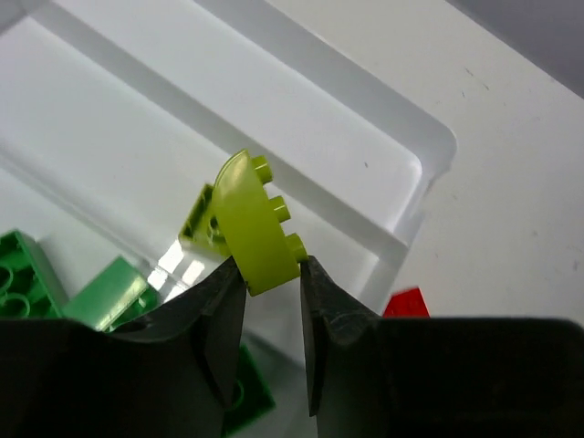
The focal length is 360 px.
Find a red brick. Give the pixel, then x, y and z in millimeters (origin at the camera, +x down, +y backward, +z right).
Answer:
(406, 304), at (45, -196, 67)

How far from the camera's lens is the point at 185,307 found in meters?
0.089

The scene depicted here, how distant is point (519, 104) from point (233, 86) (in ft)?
0.753

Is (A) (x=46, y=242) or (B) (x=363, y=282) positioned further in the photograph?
(B) (x=363, y=282)

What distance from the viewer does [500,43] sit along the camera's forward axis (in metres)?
0.303

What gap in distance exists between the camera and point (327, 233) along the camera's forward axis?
21.6 cm

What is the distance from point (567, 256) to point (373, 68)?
0.637ft

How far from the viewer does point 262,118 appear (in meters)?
0.228

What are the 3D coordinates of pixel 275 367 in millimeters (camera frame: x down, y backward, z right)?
(76, -188, -5)

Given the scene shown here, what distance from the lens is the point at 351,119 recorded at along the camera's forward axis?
0.796ft

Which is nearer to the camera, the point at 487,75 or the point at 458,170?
the point at 458,170

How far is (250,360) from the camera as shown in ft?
0.537

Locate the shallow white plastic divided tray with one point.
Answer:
(402,156)

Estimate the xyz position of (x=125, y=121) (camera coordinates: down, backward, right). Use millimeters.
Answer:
(-58, -207, -93)

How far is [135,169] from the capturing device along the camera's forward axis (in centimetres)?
20.0

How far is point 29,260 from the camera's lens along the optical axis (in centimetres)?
15.5

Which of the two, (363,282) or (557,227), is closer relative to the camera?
(363,282)

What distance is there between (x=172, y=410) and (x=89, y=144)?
0.180 meters

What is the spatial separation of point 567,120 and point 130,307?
0.351 m
